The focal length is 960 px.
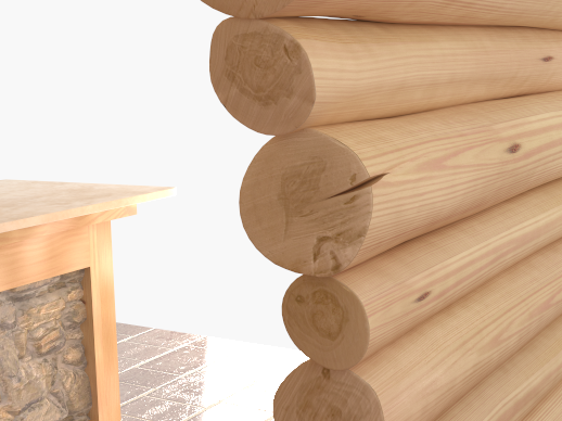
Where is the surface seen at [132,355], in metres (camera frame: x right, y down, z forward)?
(-0.96, 0.94, 6.19)

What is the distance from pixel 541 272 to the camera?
182 inches

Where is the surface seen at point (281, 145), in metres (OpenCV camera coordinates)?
(0.00, -0.20, 2.96)

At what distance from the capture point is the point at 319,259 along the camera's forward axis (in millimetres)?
2959

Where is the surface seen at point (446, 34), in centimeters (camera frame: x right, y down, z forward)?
(63, -67, 375)

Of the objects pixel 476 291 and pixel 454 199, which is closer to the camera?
pixel 454 199

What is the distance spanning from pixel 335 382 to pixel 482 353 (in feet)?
2.89

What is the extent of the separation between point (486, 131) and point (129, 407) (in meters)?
2.56

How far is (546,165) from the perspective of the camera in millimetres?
4432

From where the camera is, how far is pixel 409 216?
311 centimetres

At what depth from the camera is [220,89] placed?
290 cm

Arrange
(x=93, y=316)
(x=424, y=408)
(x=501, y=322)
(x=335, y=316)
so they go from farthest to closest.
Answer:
(x=93, y=316)
(x=501, y=322)
(x=424, y=408)
(x=335, y=316)

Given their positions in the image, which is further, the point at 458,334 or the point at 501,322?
the point at 501,322

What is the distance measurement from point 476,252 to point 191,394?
2253 mm

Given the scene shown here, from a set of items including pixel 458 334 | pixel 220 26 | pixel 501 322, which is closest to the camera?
pixel 220 26

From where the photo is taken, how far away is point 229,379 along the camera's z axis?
5.69 metres

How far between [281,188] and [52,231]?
4.74ft

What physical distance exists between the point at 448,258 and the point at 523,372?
1175 mm

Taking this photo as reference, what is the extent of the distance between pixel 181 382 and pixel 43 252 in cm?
183

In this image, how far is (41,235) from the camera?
3.99 metres

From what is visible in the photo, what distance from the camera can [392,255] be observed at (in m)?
3.32

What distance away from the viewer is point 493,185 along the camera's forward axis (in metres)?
3.81

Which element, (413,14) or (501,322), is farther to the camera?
(501,322)
